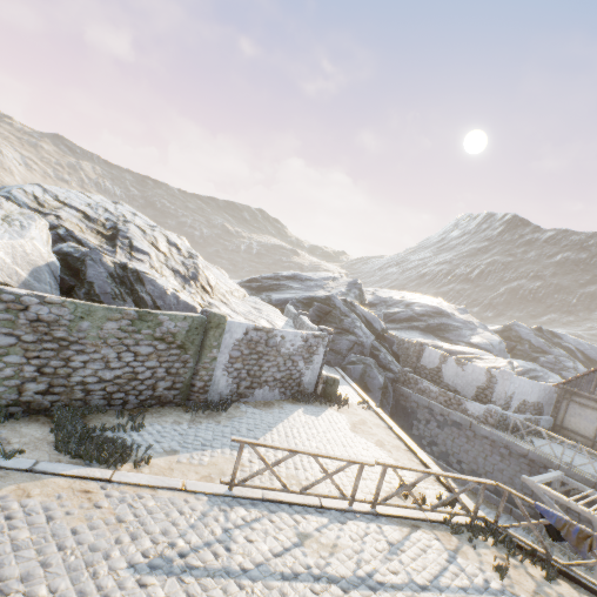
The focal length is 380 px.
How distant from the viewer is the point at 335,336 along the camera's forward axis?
25894 mm

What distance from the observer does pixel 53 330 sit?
376 inches

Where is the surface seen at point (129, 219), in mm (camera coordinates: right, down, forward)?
(-9476, -4376, 22261)

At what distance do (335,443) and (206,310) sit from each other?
6.17 m

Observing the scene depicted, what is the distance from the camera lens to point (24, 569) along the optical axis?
17.5 feet

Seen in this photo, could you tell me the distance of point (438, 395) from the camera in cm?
2236

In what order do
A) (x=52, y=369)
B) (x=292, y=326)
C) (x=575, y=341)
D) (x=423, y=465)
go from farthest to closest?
(x=575, y=341) → (x=292, y=326) → (x=423, y=465) → (x=52, y=369)

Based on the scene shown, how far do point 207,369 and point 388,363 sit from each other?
16.0 metres

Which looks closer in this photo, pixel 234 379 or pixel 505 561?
pixel 505 561

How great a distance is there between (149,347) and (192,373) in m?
1.75

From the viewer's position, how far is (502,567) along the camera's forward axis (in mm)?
7549

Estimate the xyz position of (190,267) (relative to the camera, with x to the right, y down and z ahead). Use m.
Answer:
(-5.76, -1.58, 20.92)

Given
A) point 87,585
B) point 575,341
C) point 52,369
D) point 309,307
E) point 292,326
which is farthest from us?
point 575,341

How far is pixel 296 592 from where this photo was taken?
233 inches

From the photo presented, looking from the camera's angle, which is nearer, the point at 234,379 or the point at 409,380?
the point at 234,379

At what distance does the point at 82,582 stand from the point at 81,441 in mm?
3937

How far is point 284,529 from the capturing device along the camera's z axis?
292 inches

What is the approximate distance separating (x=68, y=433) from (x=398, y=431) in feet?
37.2

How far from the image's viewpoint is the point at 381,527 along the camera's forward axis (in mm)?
8253

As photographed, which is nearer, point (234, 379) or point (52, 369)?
point (52, 369)

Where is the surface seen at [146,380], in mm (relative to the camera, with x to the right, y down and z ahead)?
(-4510, 2492, 11419)

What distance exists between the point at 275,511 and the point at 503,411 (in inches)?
671

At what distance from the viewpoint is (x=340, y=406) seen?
1670 centimetres
